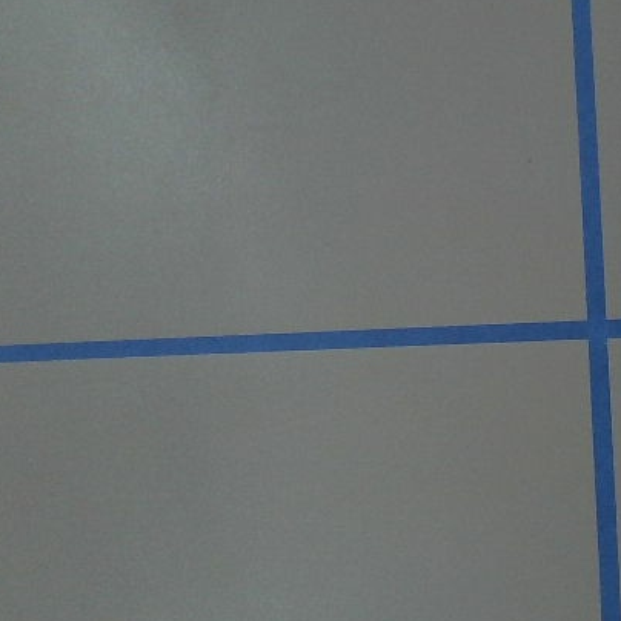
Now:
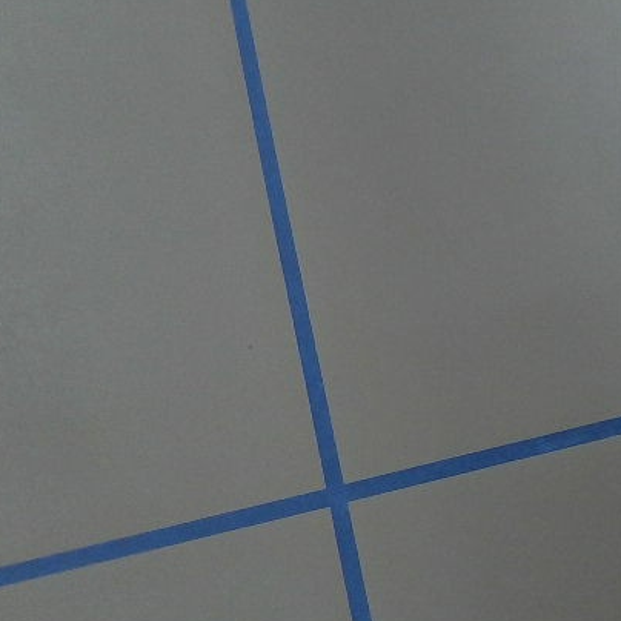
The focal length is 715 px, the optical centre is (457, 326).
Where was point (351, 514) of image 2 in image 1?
[609, 350]
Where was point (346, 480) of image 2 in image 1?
[609, 316]
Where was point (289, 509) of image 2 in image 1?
[546, 333]
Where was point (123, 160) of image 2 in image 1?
out of view
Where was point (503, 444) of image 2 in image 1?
out of view
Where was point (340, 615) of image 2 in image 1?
[582, 448]
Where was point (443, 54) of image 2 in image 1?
out of view
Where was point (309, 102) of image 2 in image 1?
out of view
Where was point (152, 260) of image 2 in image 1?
[441, 54]
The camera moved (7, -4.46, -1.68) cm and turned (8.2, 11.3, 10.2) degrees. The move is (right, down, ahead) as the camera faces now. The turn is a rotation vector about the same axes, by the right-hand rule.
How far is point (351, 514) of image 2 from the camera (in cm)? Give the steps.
Match in image 1: (609, 350)
Lens distortion: small
Without the rotation = (609, 350) rotated by (-8.2, -11.3, -10.2) degrees = (478, 437)
Shift in x = 478 - 351 = 127 px
Pixels from centre = 478 - 457 = 21 px
Depth = (focal length · move right - pixels from centre · move ahead) / shift = (715 · 7 - 21 · (-1.68)) / 127 = (5005 - (-35.28)) / 127 = 5040.28 / 127 = 39.7 cm
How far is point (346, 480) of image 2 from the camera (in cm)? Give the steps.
Match in image 1: (609, 316)
Lens distortion: small
Without the rotation = (609, 316) rotated by (-8.2, -11.3, -10.2) degrees = (472, 404)
Shift in x = 472 - 346 = 126 px
Pixels from centre = 472 - 457 = 15 px
Depth = (focal length · move right - pixels from centre · move ahead) / shift = (715 · 7 - 15 · (-1.68)) / 126 = (5005 - (-25.2)) / 126 = 5030.2 / 126 = 39.9 cm
